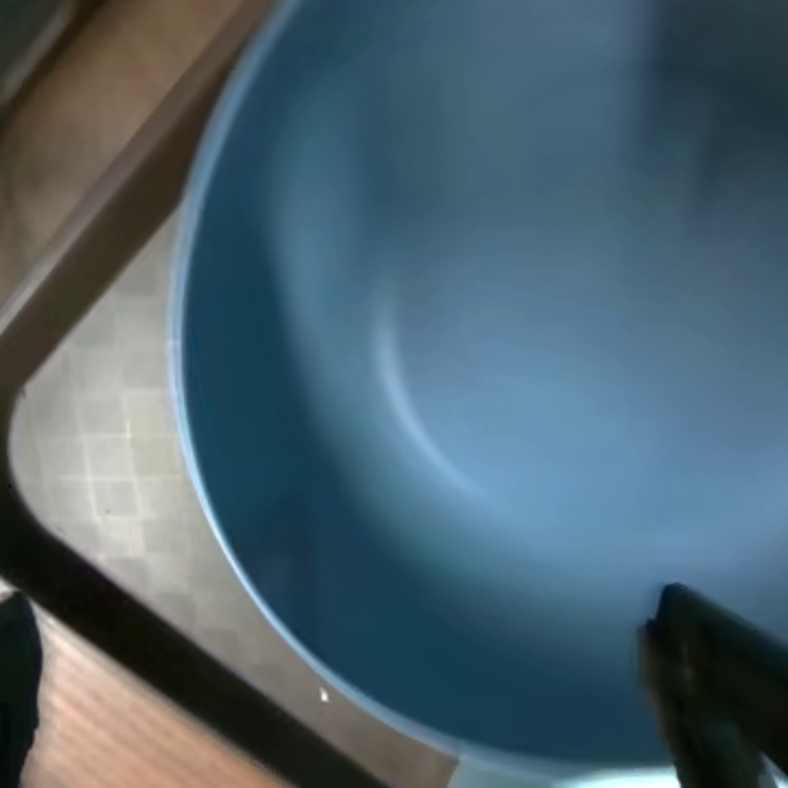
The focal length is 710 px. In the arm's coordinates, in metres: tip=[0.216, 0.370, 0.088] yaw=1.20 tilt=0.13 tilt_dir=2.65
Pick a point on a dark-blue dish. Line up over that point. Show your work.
Dark-blue dish: pixel (600, 329)
Going straight down, the gripper lands at: (327, 431)
Offset right in the picture: about 0.070 m
Offset up in the picture: about 0.023 m
Picture right, in the arm's axes = (cos(yaw), sin(yaw)) = (cos(1.20), sin(1.20)) = (0.362, 0.932)
Picture up, in the arm's axes = (-sin(yaw), cos(yaw)) = (-0.932, 0.362)
Move = offset right * picture right + offset up * picture up = 0.070 * (0.362, 0.932) + 0.023 * (-0.932, 0.362) = (0.004, 0.074) m
Target = tip + move = (0.216, 0.370) + (0.004, 0.074) = (0.220, 0.444) m
Distance to move = sqrt(0.004^2 + 0.074^2) = 0.074 m
Lined up before moving (within 0.02 m)? 0.074 >= 0.02, so no
